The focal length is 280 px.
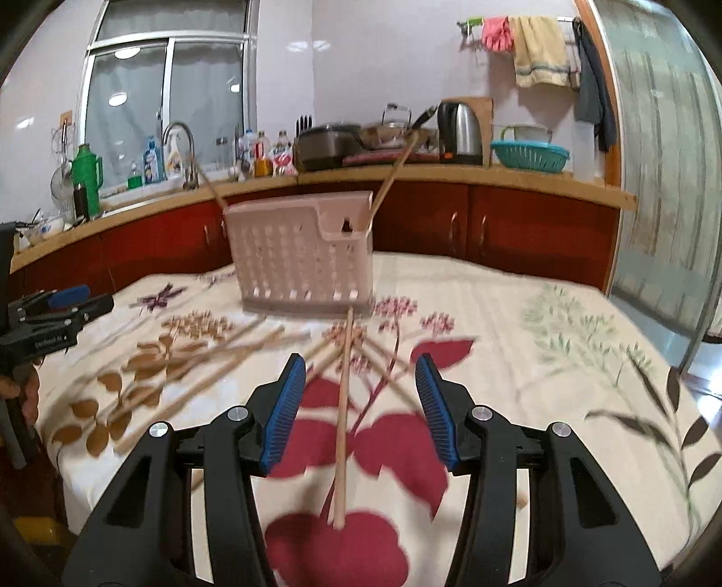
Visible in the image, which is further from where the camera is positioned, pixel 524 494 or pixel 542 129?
pixel 542 129

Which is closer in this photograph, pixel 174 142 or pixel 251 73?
pixel 174 142

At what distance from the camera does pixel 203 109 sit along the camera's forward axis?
4.004ft

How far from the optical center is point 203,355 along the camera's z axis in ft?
0.90

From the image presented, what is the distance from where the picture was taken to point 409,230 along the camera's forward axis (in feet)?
2.56

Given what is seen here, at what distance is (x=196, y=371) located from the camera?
9.88 inches

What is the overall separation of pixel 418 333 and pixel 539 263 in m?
0.45

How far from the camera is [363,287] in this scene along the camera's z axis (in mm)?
329

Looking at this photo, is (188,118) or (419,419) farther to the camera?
(188,118)

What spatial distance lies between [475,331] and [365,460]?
200 mm

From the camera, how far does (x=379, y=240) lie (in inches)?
34.28

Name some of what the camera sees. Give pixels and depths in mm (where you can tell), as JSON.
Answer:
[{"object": "glass door", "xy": [667, 158]}, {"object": "pink perforated utensil holder", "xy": [302, 257], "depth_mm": 315}]

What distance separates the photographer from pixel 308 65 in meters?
1.43

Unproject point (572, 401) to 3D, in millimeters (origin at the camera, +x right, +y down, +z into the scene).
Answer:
(188, 99, 180)

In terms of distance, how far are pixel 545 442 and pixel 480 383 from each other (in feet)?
0.57

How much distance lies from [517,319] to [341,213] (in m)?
0.26

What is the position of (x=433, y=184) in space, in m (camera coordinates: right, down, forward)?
(0.187, -0.277, 0.673)

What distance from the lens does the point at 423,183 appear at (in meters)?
0.69
